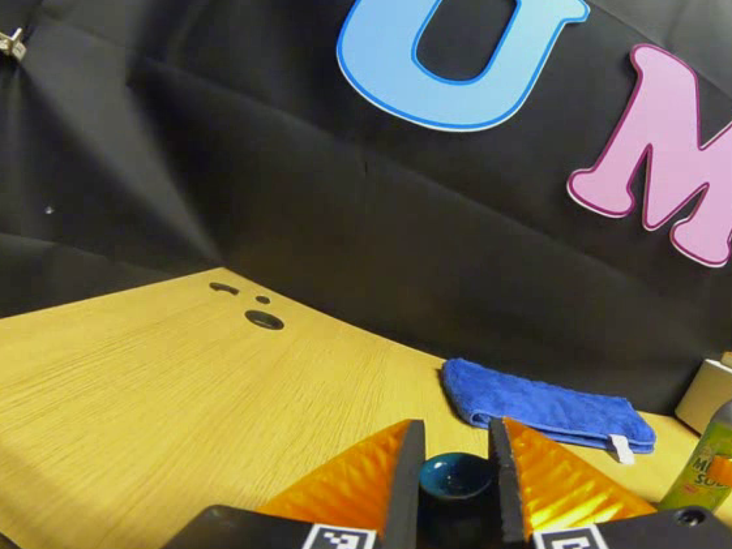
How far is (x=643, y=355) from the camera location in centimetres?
62.4

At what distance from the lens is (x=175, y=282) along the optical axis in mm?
584

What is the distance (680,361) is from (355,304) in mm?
612

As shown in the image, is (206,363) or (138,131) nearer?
(206,363)

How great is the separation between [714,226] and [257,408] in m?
0.731

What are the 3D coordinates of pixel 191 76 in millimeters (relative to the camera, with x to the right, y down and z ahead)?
(-305, -342, 570)

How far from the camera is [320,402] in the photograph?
0.416 m

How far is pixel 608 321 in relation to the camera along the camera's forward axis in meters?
0.616

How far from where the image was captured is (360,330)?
702 mm

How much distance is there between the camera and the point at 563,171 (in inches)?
21.92

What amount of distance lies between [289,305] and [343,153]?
11.44 inches

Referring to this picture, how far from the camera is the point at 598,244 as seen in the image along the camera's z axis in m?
0.579

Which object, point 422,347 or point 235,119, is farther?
point 422,347

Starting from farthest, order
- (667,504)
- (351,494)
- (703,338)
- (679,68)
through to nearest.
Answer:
(703,338), (679,68), (667,504), (351,494)

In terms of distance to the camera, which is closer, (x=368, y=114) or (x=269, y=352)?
(x=269, y=352)

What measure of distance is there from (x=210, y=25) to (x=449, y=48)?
15.50 inches

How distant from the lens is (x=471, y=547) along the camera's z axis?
9.0 cm

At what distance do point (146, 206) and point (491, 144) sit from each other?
22.66 inches

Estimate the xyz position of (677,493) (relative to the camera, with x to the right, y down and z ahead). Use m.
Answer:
(0.262, 0.247, 0.257)

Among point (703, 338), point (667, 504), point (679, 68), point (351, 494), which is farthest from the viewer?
point (703, 338)

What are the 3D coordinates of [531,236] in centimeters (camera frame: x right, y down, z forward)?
(24.7, -6.3, 59.8)

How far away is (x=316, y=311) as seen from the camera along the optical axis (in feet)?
2.354

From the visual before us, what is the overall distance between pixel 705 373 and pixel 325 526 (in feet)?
2.833
